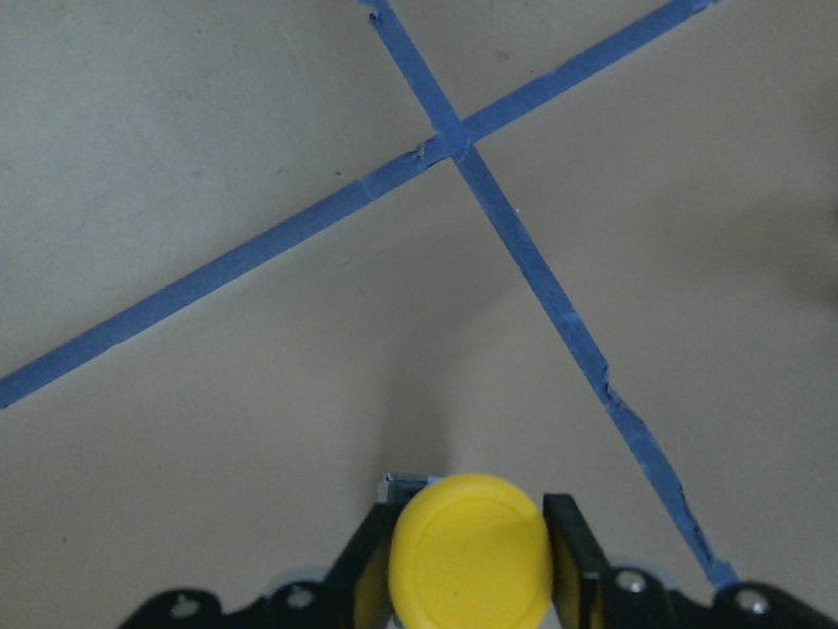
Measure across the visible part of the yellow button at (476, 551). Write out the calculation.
Physical span ≈ 3.7 cm
Edge pixels: (392, 551), (549, 551)
Span in the image = 549 − 392 = 157 px
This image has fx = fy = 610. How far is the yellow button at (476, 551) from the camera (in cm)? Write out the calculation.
Distance = focal length × physical span ÷ span in the image = 610 × 3.7 ÷ 157 = 14.4 cm
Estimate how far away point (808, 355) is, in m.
0.231
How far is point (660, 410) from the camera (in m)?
0.227
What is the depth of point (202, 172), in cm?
23.0
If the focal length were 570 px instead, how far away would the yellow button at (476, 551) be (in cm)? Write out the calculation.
Distance = focal length × physical span ÷ span in the image = 570 × 3.7 ÷ 157 = 13.4 cm
